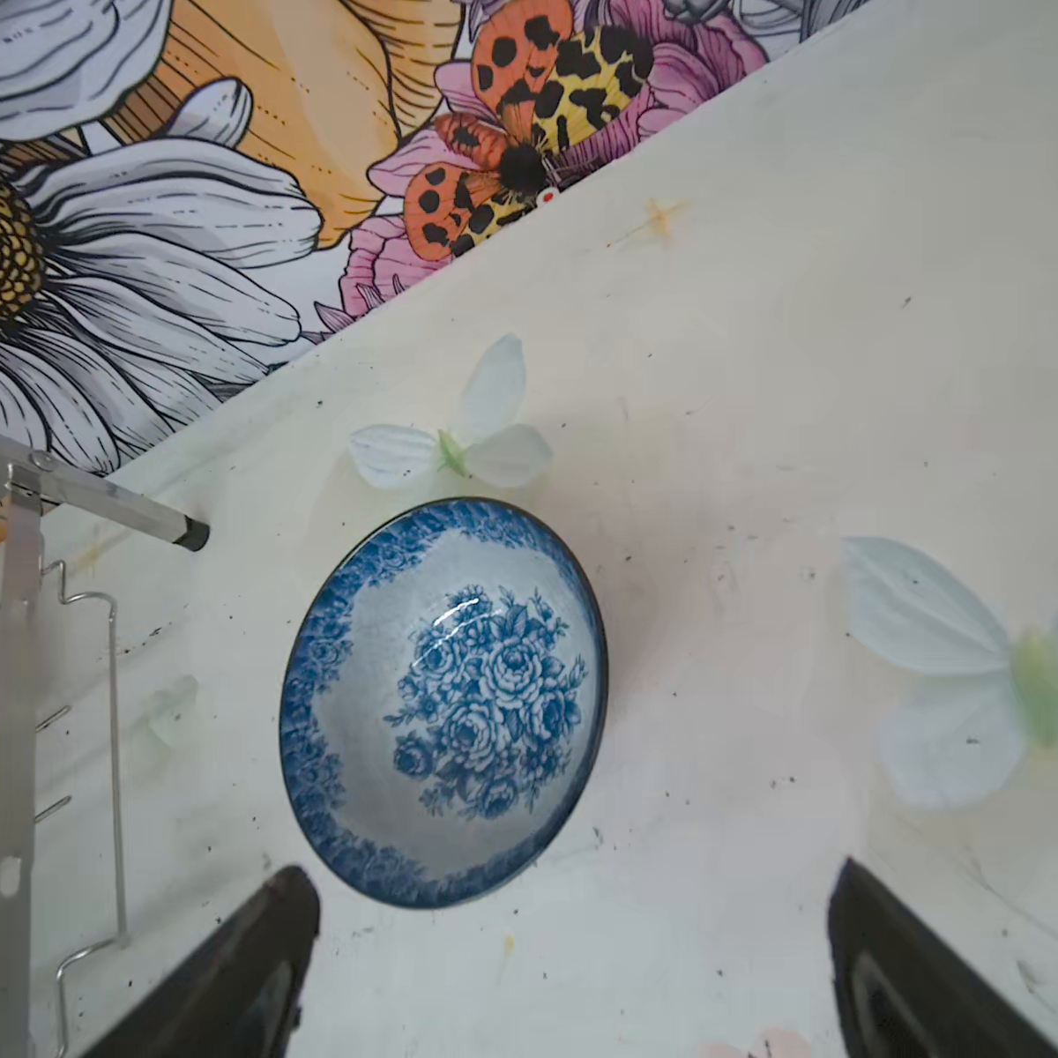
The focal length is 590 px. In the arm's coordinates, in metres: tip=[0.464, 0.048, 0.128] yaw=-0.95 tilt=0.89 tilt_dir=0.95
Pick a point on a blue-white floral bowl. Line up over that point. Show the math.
Blue-white floral bowl: pixel (447, 674)
Spot straight below the gripper: (693, 848)
Gap right in the image ≈ -0.091 m
Gap up in the image ≈ 0.059 m
Image right, in the arm's axes = (cos(yaw), sin(yaw)) = (cos(-0.95), sin(-0.95)) = (0.582, -0.813)
Image up, in the arm's axes = (-sin(yaw), cos(yaw)) = (0.813, 0.582)
Move = gap right × image right + gap up × image up = -0.091 × (0.582, -0.813) + 0.059 × (0.813, 0.582) = (-0.005, 0.108) m
Goal = tip + move = (0.464, 0.048) + (-0.005, 0.108) = (0.459, 0.156) m
Length of the move = √((-0.005)² + 0.108²) = 0.108 m
Lined up to begin with (within 0.02 m)? 0.108 ≥ 0.02, so no
